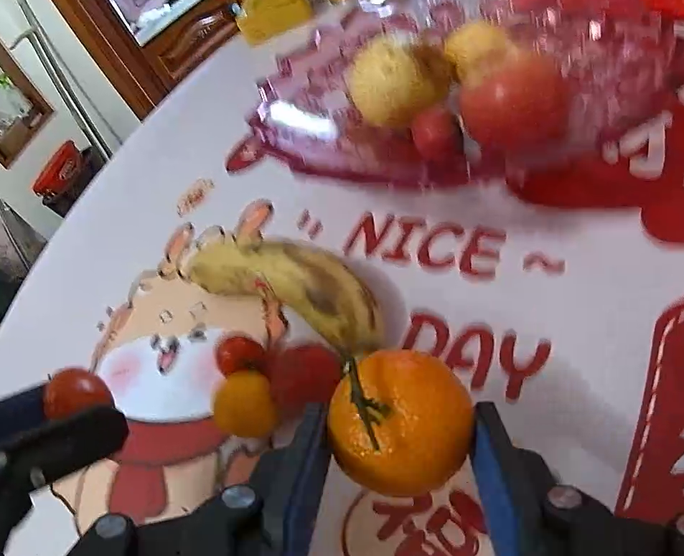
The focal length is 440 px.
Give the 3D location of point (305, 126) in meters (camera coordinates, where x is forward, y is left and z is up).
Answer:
(0.262, 0.024, 0.094)

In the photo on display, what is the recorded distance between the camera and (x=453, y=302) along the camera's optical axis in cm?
20.6

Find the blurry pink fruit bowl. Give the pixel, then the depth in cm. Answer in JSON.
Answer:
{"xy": [599, 93], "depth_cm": 22.7}

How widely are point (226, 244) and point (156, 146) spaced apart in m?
0.305

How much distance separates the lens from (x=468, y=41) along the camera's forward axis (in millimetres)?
256

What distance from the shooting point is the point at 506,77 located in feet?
0.648

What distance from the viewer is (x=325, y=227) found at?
271 mm

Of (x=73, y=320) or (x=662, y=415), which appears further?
(x=73, y=320)

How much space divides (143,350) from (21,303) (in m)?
0.301

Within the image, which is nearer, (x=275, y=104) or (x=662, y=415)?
(x=662, y=415)

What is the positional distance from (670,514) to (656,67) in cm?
21.6

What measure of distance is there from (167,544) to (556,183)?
0.789ft

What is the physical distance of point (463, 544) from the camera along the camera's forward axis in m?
0.143

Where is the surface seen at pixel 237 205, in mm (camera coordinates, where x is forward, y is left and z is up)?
(325, 80, 55)

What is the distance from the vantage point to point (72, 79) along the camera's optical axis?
1166mm

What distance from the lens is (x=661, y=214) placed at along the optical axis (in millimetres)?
183

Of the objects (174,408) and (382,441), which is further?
(174,408)

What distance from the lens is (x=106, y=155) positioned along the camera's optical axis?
53.34 inches

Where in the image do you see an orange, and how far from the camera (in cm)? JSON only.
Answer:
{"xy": [400, 423], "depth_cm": 10.0}
